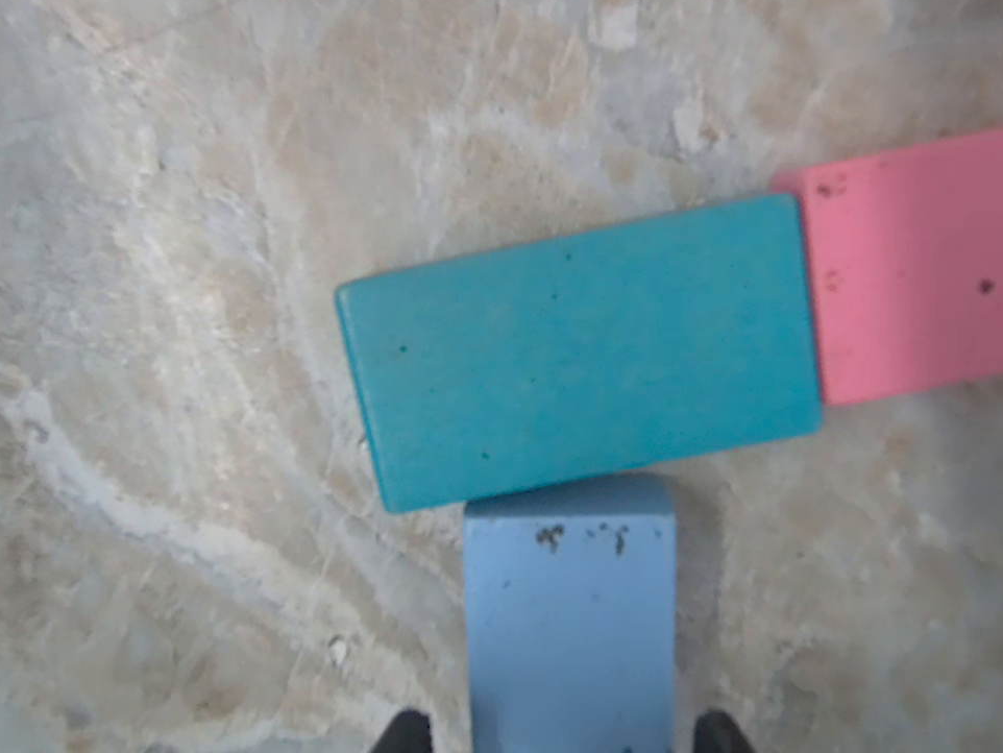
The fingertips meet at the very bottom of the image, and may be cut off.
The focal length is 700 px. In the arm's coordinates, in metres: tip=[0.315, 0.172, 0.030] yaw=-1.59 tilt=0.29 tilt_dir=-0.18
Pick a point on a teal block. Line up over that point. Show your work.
Teal block: at (575, 351)
Going straight down, the gripper lands at: (572, 730)
Gap right in the image ≈ -0.001 m
Gap up in the image ≈ 0.050 m
Image right, in the arm's axes = (cos(yaw), sin(yaw)) = (cos(-1.59), sin(-1.59)) = (-0.019, -1.000)
Image up, in the arm's axes = (-sin(yaw), cos(yaw)) = (1.000, -0.019)
Move = gap right × image right + gap up × image up = -0.001 × (-0.019, -1.000) + 0.050 × (1.000, -0.019) = (0.050, 0.000) m
Target = tip + move = (0.315, 0.172) + (0.050, 0.000) = (0.365, 0.172) m
Length of the move = √(0.050² + 0.000²) = 0.050 m
Lined up to begin with (within 0.02 m)? 0.050 ≥ 0.02, so no
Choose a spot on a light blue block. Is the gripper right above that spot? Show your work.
Light blue block: at (570, 701)
Going straight down, the gripper lands at: (572, 730)
Gap right in the image ≈ -0.001 m
Gap up in the image ≈ 0.004 m
Image right, in the arm's axes = (cos(yaw), sin(yaw)) = (cos(-1.59), sin(-1.59)) = (-0.019, -1.000)
Image up, in the arm's axes = (-sin(yaw), cos(yaw)) = (1.000, -0.019)
Move = gap right × image right + gap up × image up = -0.001 × (-0.019, -1.000) + 0.004 × (1.000, -0.019) = (0.004, 0.001) m
Target = tip + move = (0.315, 0.172) + (0.004, 0.001) = (0.319, 0.173) m
Length of the move = √(0.004² + 0.001²) = 0.004 m
Lined up (within 0.02 m)? 0.004 < 0.02, so yes
